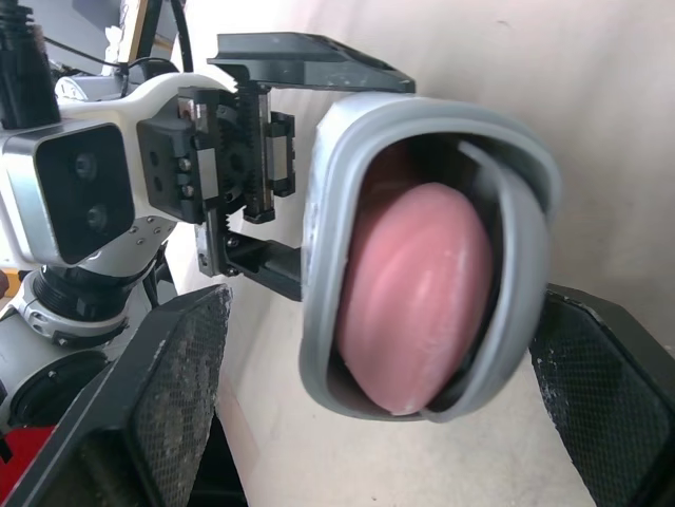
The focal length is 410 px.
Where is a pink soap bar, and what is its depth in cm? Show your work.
Pixel: (417, 296)
Endpoints: (391, 413), (437, 183)
Size in the image = sqrt((437 - 391)^2 + (413 - 183)^2) = 235 px
Physical size ≈ 3.9 cm
Depth = focal length * physical size / size in the image = 410 * 3.9 / 235 = 6.8 cm
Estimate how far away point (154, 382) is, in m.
0.060
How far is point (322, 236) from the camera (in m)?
0.067
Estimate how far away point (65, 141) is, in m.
0.118
